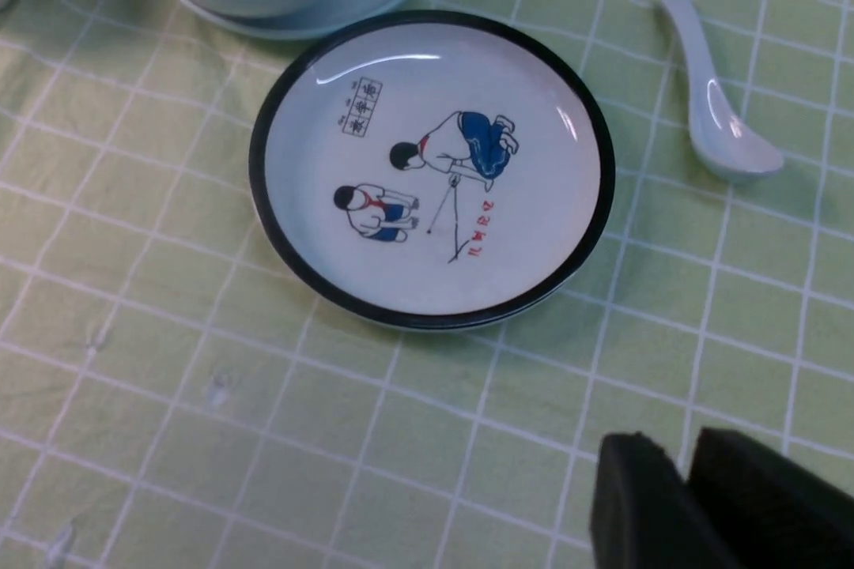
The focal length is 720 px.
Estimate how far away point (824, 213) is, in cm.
38.8
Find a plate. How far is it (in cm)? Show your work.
Pixel: (432, 172)
Endpoints: (249, 170), (614, 170)
Span in pixels = 614 − 249 = 365 px
Physical span ≈ 18.9 cm
Depth = focal length × physical span ÷ span in pixels = 720 × 18.9 ÷ 365 = 37.3 cm
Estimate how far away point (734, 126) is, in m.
0.39
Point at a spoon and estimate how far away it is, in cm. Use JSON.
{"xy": [738, 155], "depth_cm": 38.3}
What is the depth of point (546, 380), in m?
0.35
